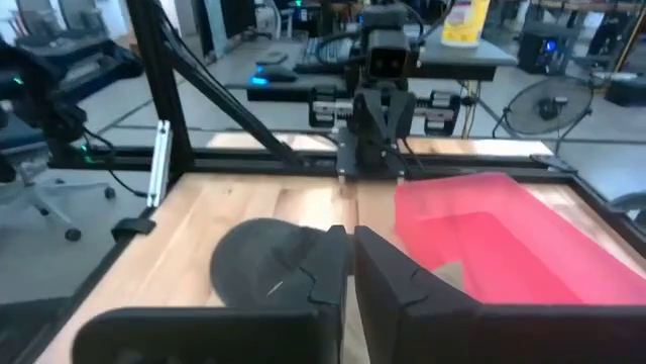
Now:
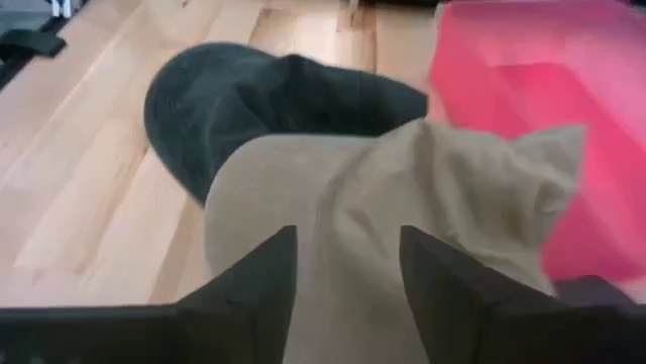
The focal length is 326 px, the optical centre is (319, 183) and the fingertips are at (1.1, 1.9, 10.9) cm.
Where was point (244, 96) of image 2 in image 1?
[277, 256]
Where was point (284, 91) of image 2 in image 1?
[300, 250]
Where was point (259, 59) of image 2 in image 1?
[283, 229]
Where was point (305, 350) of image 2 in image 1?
out of view
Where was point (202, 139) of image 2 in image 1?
[250, 284]
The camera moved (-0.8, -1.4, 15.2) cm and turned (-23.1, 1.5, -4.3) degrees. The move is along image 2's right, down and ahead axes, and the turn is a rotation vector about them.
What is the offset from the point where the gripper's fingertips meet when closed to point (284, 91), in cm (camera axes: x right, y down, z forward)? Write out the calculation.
Match in image 1: (300, 250)
Lens distortion: small
Corrected for the turn = (300, 250) rotated by (23.1, -1.5, 4.3) degrees = (291, 115)
Disparity in y = 115 − 91 = 24 px
Pixels from centre = 115 − 183 = -68 px
Depth = (focal length × move down − pixels from centre × move ahead) ÷ disparity = (326 × (-1.4) − (-68) × 15.2) ÷ 24 = (-456.4 − (-1033.6)) ÷ 24 = 577.2 ÷ 24 = 24.1 cm
Right of the camera = (x − centre x) × depth ÷ focal length = (284 − 319) × 24.1 ÷ 326 = -2.6 cm
Down from the camera = (y − centre y) × depth ÷ focal length = (91 − 183) × 24.1 ÷ 326 = -6.8 cm
Offset = (right, down, depth) − fingertips = (-2.6, -6.8, 24.1) − (1.1, 1.9, 10.9) = (-3.7, -8.7, 13.2) cm
Between the fingers? no
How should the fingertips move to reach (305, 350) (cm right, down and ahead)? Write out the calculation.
Match in image 1: out of view, so can't triangulate
Depth ≈ 15.0 cm
Right of the camera = (x − centre x) × depth ÷ focal length = (305 − 319) × 15.0 ÷ 326 = -0.6 cm
Down from the camera = (y − centre y) × depth ÷ focal length = (350 − 183) × 15.0 ÷ 326 = 7.7 cm
Offset = (right, down, depth) − fingertips = (-0.6, 7.7, 15.0) − (1.1, 1.9, 10.9) = (-1.7, 5.8, 4.1) cm
Between the fingers? no
